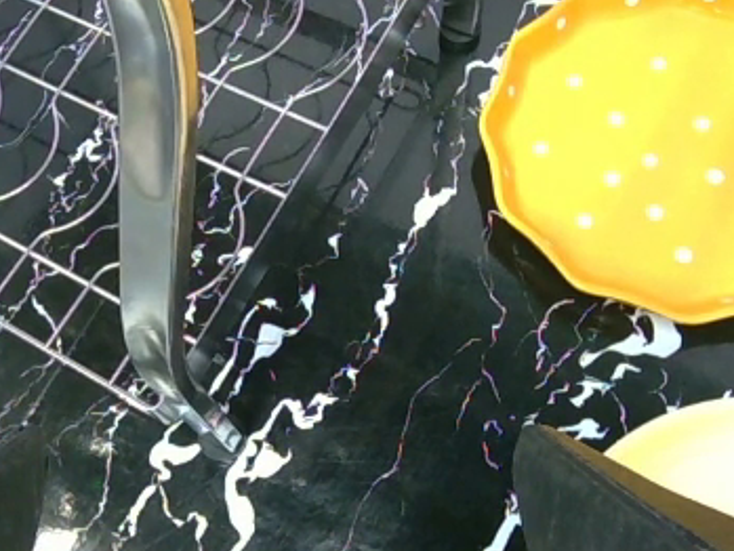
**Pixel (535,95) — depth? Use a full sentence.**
The camera is separated from pixel (535,95) by 17.7 inches.

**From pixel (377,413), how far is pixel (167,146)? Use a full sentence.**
The Euclidean distance from pixel (377,413) to pixel (167,146) measures 8.8 inches.

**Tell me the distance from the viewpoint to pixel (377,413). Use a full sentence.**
The photo places pixel (377,413) at a depth of 15.7 inches.

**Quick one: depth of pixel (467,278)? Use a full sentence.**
In this image, the depth of pixel (467,278) is roughly 16.7 inches.

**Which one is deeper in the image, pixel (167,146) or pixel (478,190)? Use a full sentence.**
Between pixel (167,146) and pixel (478,190), the one that lies farther from the camera is pixel (478,190).

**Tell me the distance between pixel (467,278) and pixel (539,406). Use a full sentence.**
Pixel (467,278) and pixel (539,406) sit about 2.9 inches from each other.

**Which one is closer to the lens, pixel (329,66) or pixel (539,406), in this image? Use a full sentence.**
Checking pixel (329,66) against pixel (539,406), the one with less depth is pixel (539,406).

